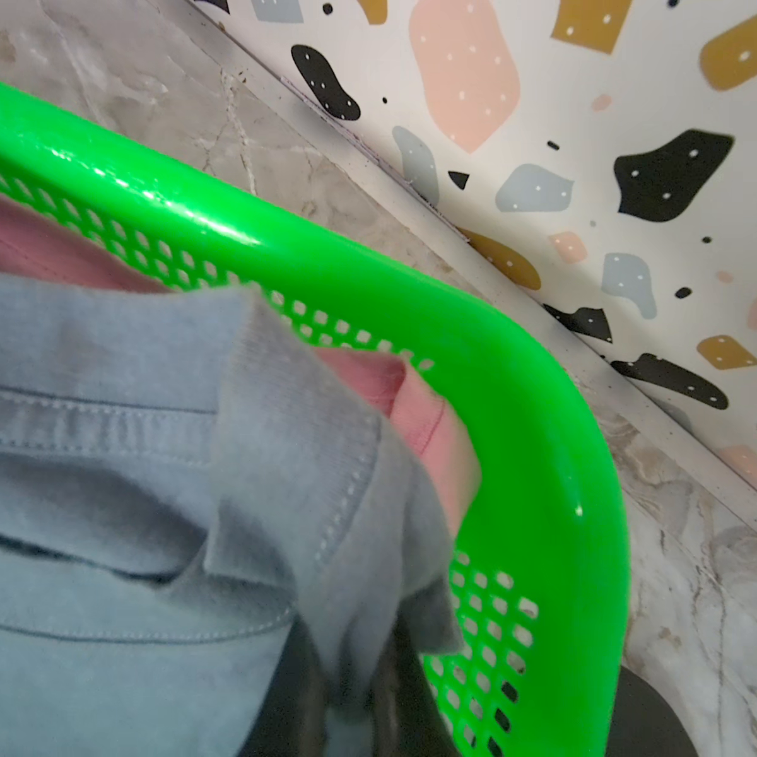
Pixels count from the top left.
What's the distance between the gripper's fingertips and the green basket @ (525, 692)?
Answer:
I estimate 6 centimeters.
